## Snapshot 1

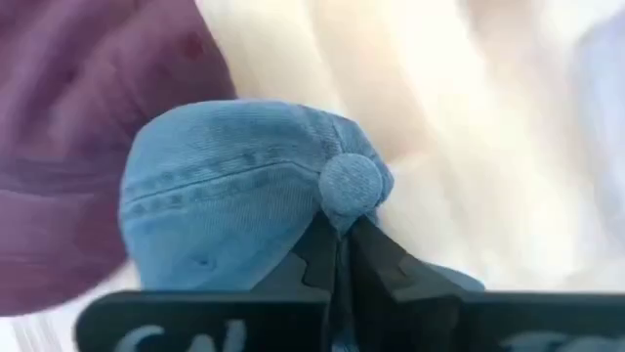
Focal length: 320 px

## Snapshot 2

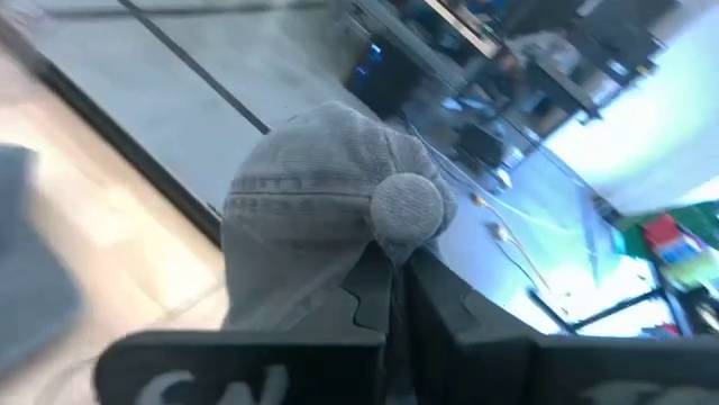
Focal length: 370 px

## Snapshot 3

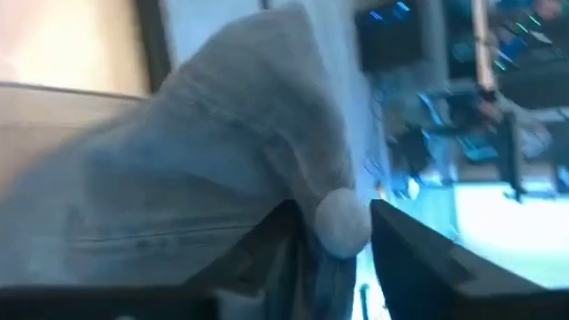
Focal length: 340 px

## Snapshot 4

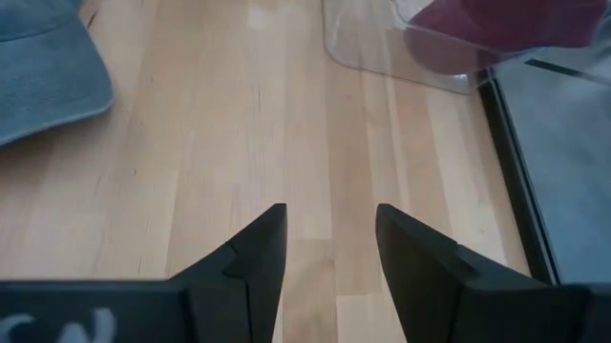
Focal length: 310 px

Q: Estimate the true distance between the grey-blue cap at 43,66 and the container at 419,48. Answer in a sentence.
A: It comes to 374 mm.
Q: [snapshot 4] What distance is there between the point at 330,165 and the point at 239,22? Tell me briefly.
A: About 194 mm apart.
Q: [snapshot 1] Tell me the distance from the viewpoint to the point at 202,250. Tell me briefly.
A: About 117 mm from the camera.
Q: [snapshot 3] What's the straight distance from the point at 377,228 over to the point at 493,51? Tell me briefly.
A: Approximately 2840 mm.
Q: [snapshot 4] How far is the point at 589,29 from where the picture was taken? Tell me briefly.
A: Somewhere near 297 mm.
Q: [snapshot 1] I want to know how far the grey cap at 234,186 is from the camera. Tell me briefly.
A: Somewhere near 114 mm.
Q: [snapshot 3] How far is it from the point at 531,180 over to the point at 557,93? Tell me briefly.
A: ~703 mm
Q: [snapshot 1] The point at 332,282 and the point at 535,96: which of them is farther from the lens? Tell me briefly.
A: The point at 535,96, I'd say.
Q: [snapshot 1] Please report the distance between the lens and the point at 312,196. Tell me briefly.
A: Estimated at 107 mm.
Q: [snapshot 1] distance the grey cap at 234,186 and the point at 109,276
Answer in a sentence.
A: It comes to 153 mm.
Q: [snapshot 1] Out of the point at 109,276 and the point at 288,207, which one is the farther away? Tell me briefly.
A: The point at 109,276, by depth.
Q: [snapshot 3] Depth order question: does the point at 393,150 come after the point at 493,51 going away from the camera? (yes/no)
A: yes
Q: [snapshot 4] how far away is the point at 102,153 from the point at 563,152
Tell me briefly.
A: About 2389 mm, straight-line.
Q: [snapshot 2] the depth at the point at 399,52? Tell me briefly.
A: 2606 mm, roughly.
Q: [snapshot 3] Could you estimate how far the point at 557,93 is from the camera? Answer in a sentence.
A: The camera is 2492 mm from the point at 557,93.
